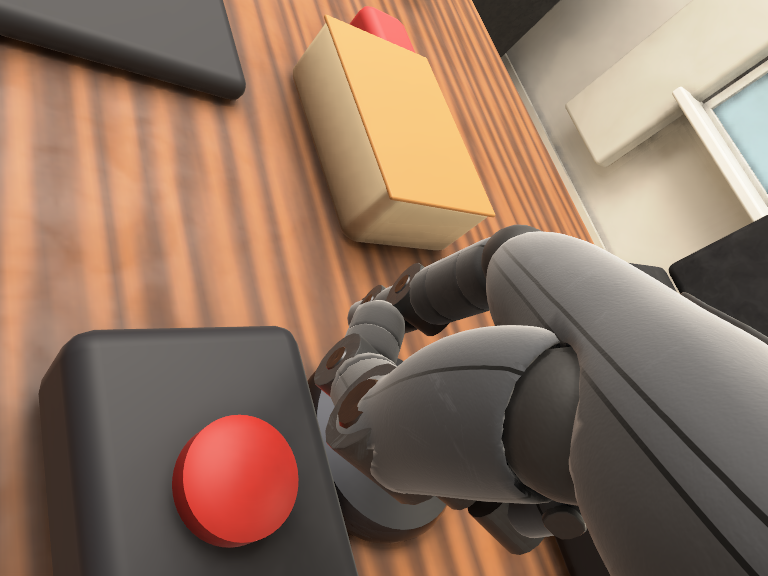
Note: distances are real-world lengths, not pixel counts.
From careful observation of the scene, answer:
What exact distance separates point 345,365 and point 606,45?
9.293ft

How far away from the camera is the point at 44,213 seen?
24.0 centimetres

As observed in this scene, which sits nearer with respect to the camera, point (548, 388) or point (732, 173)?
point (548, 388)

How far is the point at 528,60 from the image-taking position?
2.832 m

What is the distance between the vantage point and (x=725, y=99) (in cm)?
208.5

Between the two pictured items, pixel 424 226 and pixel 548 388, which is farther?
pixel 424 226

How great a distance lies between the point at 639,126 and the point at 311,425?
2.387 metres

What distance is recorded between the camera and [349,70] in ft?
1.175

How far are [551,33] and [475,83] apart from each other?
246.1 cm

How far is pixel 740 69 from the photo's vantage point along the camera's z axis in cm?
202.1

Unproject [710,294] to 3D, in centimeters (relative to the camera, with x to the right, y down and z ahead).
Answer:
(86.7, 1.7, 147.5)

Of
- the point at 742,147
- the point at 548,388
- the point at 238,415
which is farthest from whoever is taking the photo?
the point at 742,147

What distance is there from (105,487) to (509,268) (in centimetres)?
13.2

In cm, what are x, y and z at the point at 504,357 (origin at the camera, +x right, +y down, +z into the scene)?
(1.9, 1.1, 8.9)

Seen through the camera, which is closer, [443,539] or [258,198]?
[443,539]

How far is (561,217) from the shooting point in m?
0.598

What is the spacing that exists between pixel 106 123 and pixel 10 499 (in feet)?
0.601

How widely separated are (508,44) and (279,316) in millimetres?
2470

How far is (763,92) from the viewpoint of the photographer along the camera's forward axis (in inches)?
79.13

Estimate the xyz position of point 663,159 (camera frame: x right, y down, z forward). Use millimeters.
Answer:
(1177, -541, 2338)

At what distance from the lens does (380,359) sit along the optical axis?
0.475ft

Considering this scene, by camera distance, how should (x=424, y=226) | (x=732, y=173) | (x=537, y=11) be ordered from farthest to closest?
(x=537, y=11) > (x=732, y=173) > (x=424, y=226)

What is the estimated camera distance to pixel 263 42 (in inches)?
15.87
